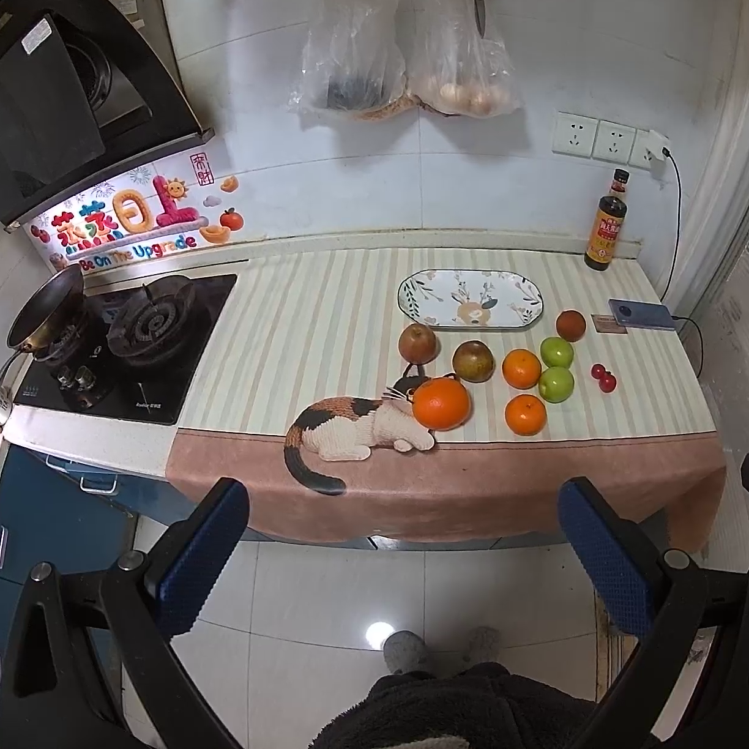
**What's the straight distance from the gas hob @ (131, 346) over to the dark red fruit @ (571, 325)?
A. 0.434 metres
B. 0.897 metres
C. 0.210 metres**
B

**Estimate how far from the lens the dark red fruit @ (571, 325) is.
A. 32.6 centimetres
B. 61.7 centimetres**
B

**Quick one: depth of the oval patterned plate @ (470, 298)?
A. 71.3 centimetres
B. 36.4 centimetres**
A

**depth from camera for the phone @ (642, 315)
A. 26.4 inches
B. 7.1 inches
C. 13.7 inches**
A

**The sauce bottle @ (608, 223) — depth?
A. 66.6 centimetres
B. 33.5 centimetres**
A

